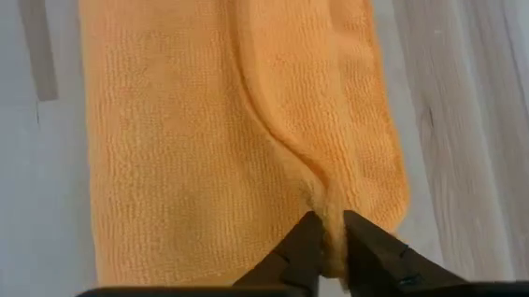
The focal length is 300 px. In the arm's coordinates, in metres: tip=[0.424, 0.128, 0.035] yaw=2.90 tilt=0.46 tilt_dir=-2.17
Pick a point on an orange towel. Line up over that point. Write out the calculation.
Orange towel: at (235, 140)
Where the gripper would land: (305, 212)
Gap right in the picture ≈ -0.035 m
Gap up in the picture ≈ 0.033 m
Picture right, in the arm's axes = (cos(yaw), sin(yaw)) = (cos(2.90), sin(2.90)) = (-0.971, 0.239)
Picture up, in the arm's axes = (-sin(yaw), cos(yaw)) = (-0.239, -0.971)
Move = gap right · picture right + gap up · picture up = -0.035 · (-0.971, 0.239) + 0.033 · (-0.239, -0.971) = (0.026, -0.040) m
New position = tip + move = (0.424, 0.128) + (0.026, -0.040) = (0.450, 0.088) m
Distance to move = √(0.026² + (-0.040)²) = 0.048 m
Lined up before the move (within 0.02 m)? 0.048 ≥ 0.02, so no
